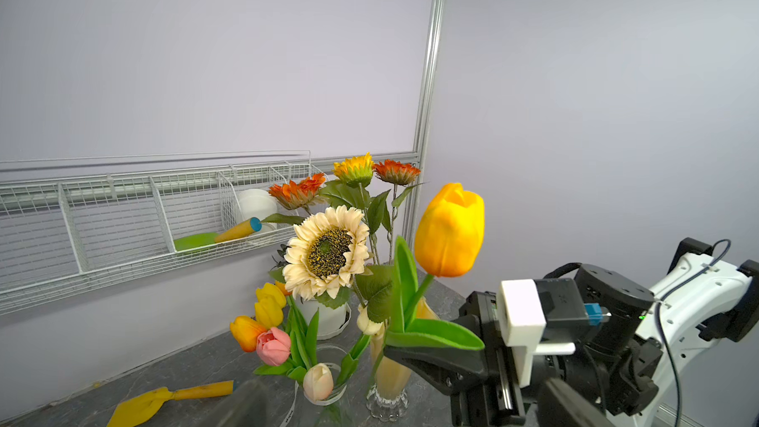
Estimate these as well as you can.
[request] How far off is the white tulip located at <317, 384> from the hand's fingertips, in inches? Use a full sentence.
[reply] The gap from the gripper tips to the white tulip located at <317, 384> is around 10.2 inches.
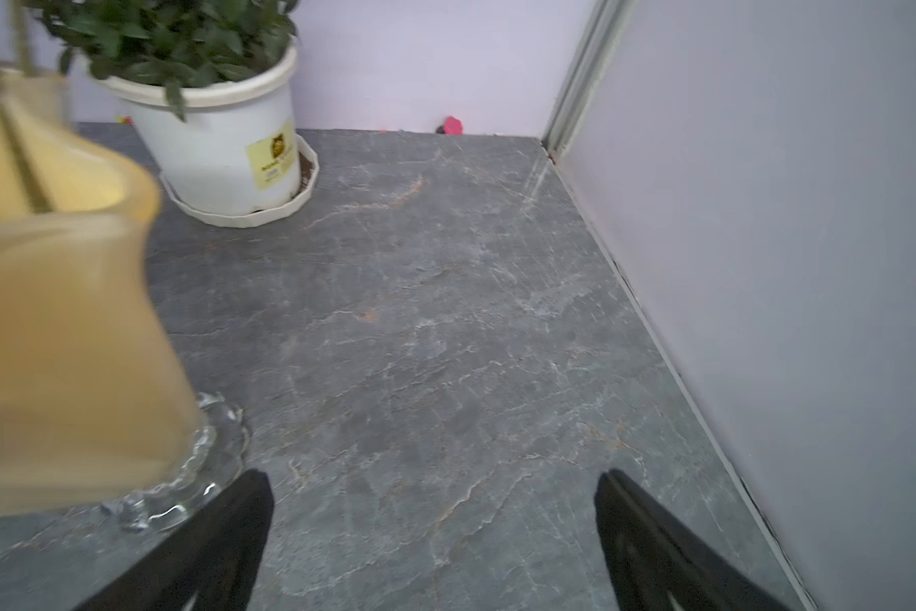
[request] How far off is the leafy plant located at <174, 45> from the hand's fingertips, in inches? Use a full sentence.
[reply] The gap from the gripper tips to the leafy plant located at <174, 45> is around 13.1 inches.
